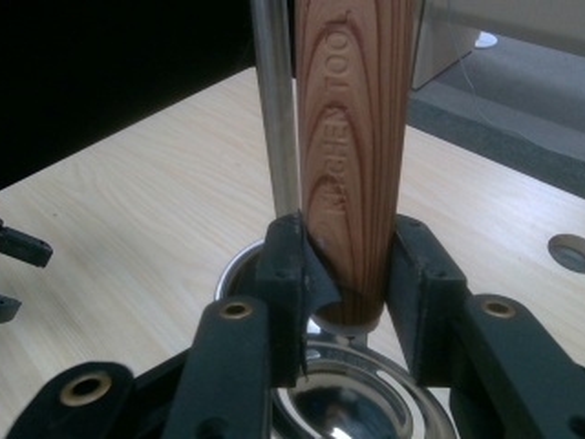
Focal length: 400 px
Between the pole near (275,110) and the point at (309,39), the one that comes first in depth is the point at (309,39).
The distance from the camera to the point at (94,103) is 1167 mm.
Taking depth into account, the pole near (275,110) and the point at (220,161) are 288 mm apart.
